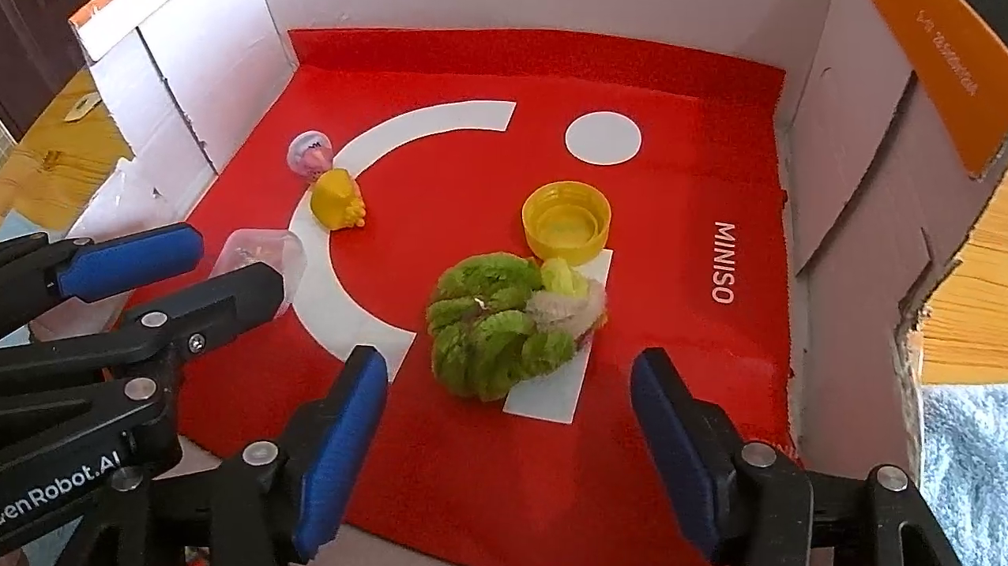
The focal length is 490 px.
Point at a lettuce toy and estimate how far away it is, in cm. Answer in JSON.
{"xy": [507, 321], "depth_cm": 12.7}
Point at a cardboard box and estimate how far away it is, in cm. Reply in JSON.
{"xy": [906, 107], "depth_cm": 9.2}
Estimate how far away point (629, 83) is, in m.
0.213
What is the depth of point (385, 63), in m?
0.241
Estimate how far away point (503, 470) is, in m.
0.123
